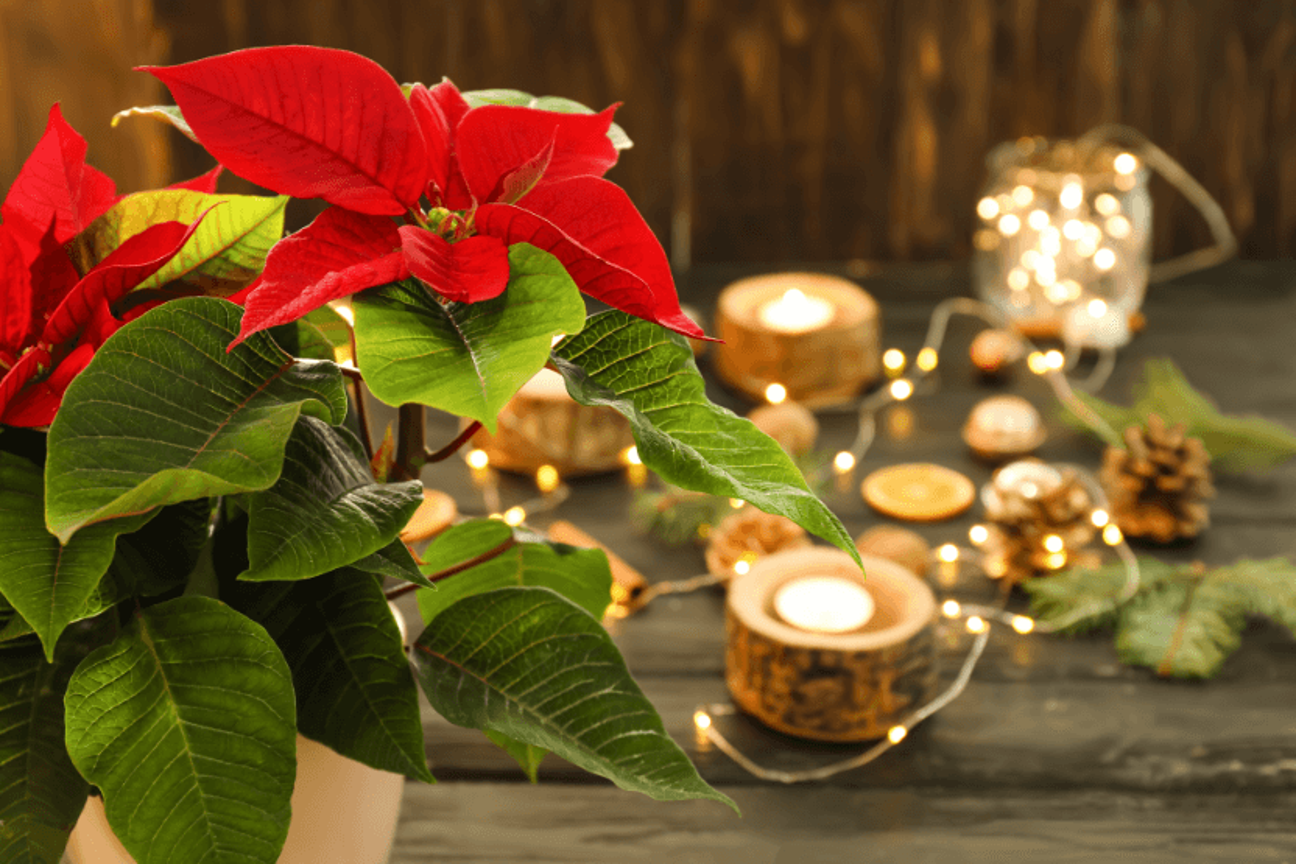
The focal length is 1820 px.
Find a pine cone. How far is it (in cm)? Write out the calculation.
Location: (1158, 483)
Edges: (1148, 416), (1175, 539)
Span in the image = sqrt((1175 - 1148)**2 + (539 - 416)**2) = 126 px
Physical span ~ 5.9 cm
Depth = focal length * physical span / span in the image = 1820 * 5.9 / 126 = 85.2 cm
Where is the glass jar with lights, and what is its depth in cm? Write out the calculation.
Location: (1064, 238)
Edges: (1047, 140), (1083, 344)
Span in the image = sqrt((1083 - 1047)**2 + (344 - 140)**2) = 207 px
Physical span ~ 11.9 cm
Depth = focal length * physical span / span in the image = 1820 * 11.9 / 207 = 104.6 cm
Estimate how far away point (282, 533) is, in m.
0.44
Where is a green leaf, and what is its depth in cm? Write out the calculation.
Location: (552, 688)
Edges: (436, 617), (732, 804)
Span in the image = sqrt((732 - 436)**2 + (804 - 617)**2) = 350 px
Physical span ~ 9.9 cm
Depth = focal length * physical span / span in the image = 1820 * 9.9 / 350 = 51.5 cm
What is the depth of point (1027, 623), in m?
0.77
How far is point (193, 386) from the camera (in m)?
0.45
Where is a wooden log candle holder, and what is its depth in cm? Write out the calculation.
Location: (831, 660)
Edges: (728, 645), (935, 656)
Span in the image = sqrt((935 - 728)**2 + (656 - 645)**2) = 207 px
Physical span ~ 7.9 cm
Depth = focal length * physical span / span in the image = 1820 * 7.9 / 207 = 69.5 cm
